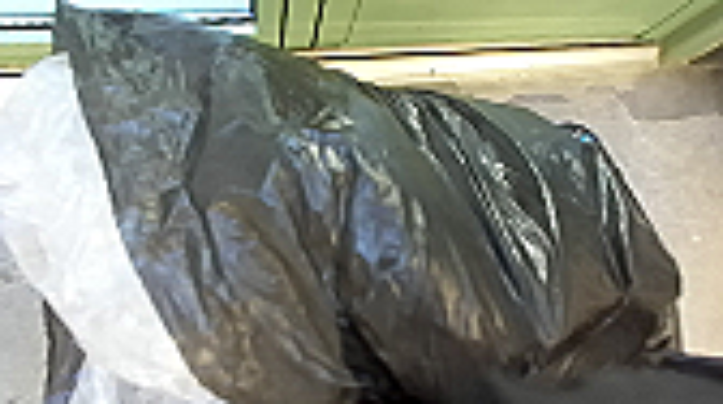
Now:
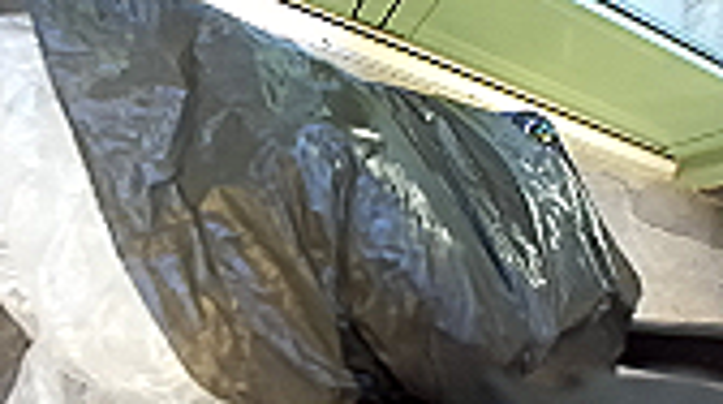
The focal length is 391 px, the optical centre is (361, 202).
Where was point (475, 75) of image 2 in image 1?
[425, 50]
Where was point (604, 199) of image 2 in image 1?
[599, 117]
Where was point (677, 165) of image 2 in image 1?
[659, 47]
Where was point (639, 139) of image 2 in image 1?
[613, 40]
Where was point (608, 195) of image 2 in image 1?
[602, 111]
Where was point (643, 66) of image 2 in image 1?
out of view
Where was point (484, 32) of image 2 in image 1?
[414, 5]
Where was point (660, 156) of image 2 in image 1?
[640, 47]
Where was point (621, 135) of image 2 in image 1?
[592, 44]
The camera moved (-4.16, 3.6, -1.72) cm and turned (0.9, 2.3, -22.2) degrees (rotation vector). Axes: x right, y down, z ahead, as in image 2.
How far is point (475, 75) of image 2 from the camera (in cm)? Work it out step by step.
Same point in image 1: (425, 50)
Lens distortion: small
Without the rotation = (425, 50) rotated by (-0.9, -2.3, 22.2) degrees = (460, 90)
Parallax in x = 460 - 475 = -15 px
Pixels from centre = 460 - 361 = 99 px
Depth = (focal length * move right - pixels from centre * move ahead) / parallax = (391 * (-4.16) - 99 * (-1.72)) / (-15) = (-1626.56 - (-170.28)) / (-15) = -1456.28 / (-15) = 97.1 cm
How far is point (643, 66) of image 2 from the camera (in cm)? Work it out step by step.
Same point in image 1: out of view, so can't triangulate
Estimated depth ≈ 87.2 cm
